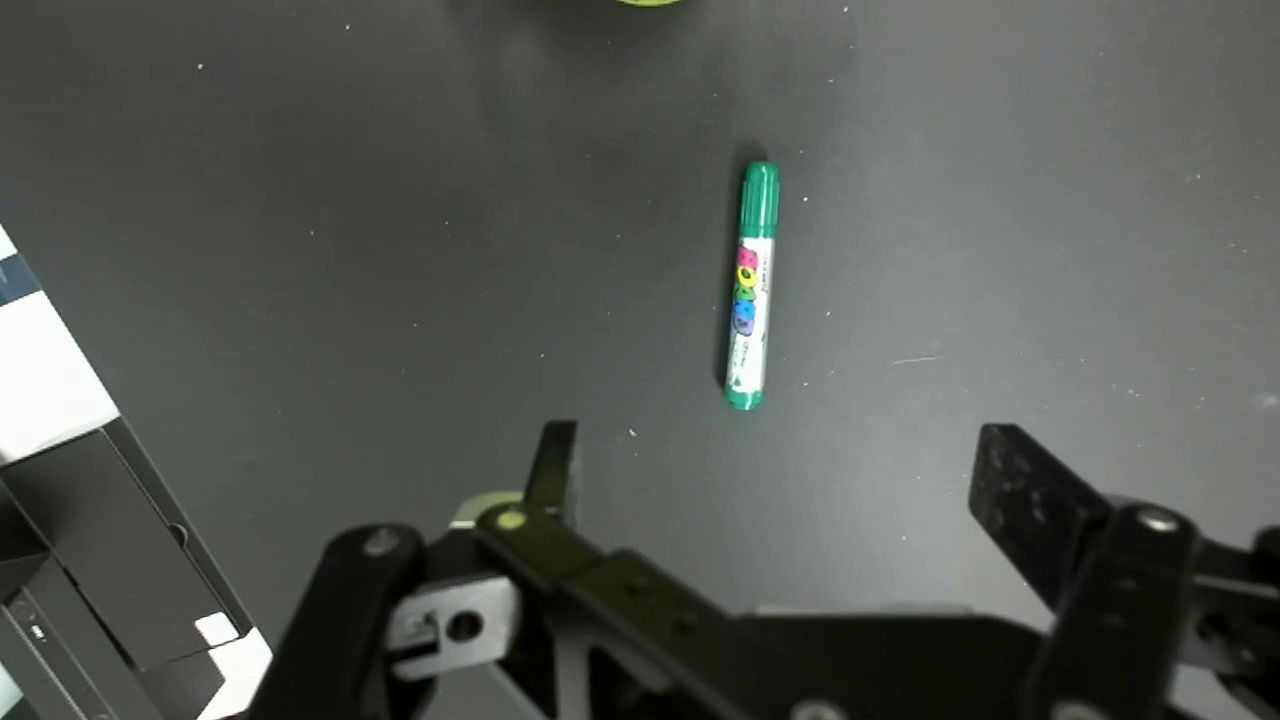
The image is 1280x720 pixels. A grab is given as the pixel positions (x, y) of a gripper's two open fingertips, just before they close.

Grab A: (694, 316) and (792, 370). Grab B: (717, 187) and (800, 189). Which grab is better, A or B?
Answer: A

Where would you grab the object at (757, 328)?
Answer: [[710, 283], [789, 287]]

